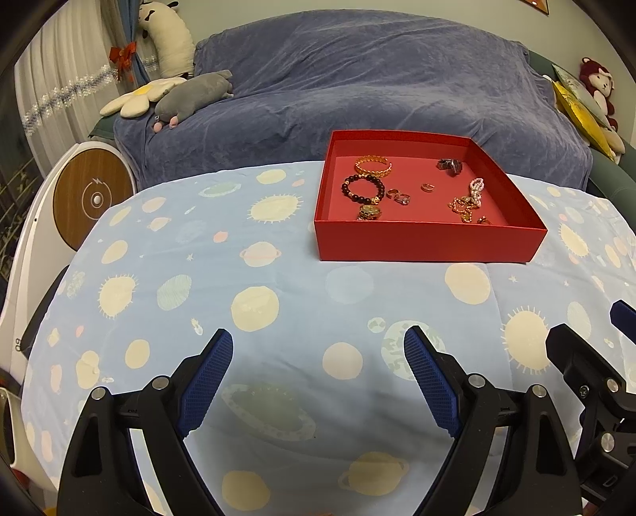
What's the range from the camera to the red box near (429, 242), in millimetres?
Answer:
About 204 millimetres
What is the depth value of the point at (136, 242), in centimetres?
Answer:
About 29.0 centimetres
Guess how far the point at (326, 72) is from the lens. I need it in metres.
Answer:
About 0.874 metres
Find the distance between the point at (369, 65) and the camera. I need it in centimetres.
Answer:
About 82.6 centimetres
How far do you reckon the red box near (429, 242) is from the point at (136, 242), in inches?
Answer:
About 14.9 inches
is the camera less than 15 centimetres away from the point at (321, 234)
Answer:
No
